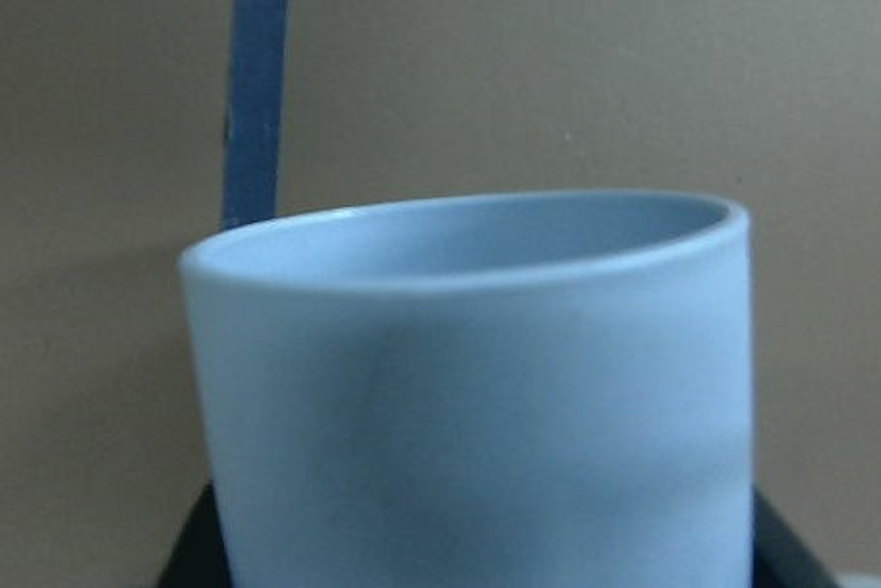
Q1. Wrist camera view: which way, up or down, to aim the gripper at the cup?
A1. up

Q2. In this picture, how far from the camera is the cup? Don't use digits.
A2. five inches

